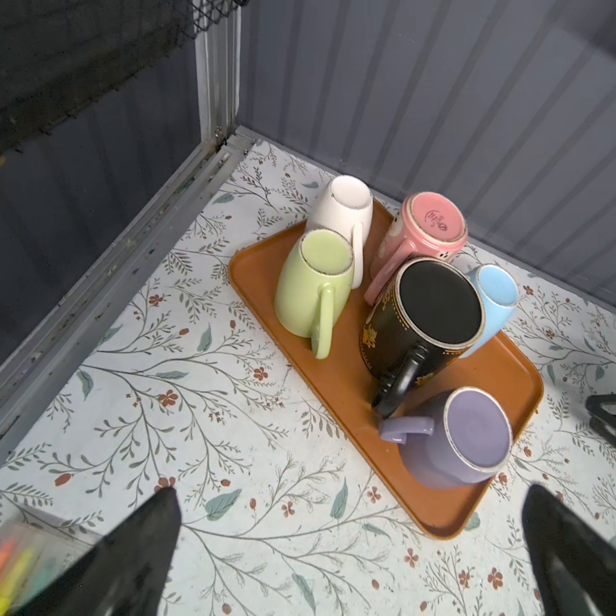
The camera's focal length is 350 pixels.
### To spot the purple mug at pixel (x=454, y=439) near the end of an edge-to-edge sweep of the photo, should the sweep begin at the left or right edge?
left

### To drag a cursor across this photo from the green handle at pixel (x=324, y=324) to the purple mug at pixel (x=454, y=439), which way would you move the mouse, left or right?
right

